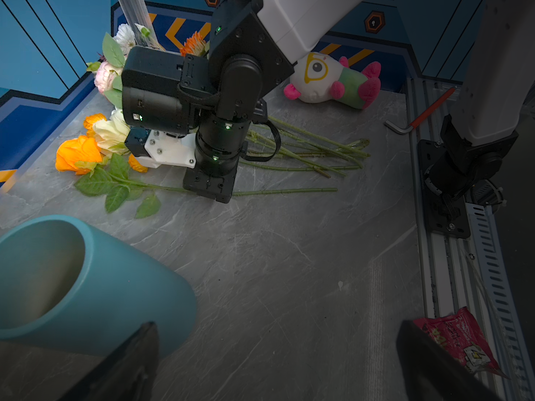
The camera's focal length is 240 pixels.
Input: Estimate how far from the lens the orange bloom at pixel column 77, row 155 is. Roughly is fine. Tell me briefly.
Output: Estimated at 430 mm.
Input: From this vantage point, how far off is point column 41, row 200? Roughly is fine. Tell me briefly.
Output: About 436 mm.
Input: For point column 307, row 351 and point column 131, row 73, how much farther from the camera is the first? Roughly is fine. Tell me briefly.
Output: About 105 mm.
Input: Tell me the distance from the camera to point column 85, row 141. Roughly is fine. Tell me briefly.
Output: Estimated at 442 mm.
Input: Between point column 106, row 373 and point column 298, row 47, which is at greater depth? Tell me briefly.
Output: It would be point column 298, row 47.
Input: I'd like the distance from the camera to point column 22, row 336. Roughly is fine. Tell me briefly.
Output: Looks like 147 mm.
